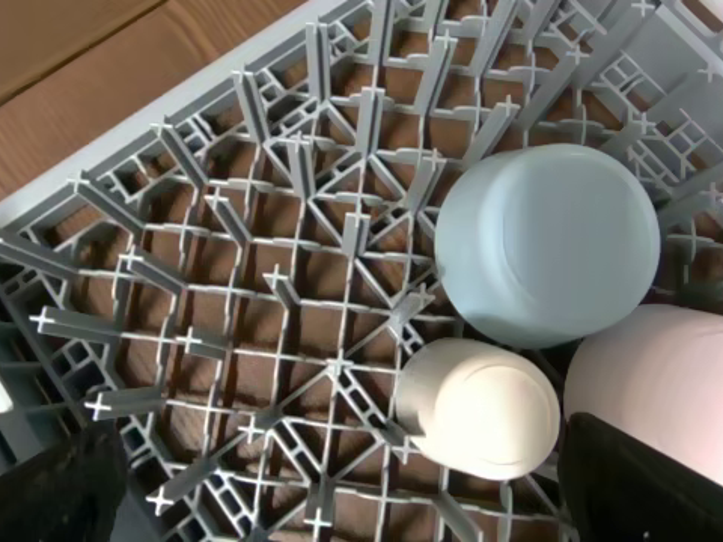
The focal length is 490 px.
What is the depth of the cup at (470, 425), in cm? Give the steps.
Physical size ≈ 6.1 cm
Opposite edges: (456, 470), (497, 346)
Size in pixels = √((497 − 456)² + (470 − 346)²) = 131 px
Depth = focal length × physical size ÷ size in pixels = 490 × 6.1 ÷ 131 = 22.8 cm
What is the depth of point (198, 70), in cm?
37.9
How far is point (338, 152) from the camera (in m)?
0.354
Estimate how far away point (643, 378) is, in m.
0.240
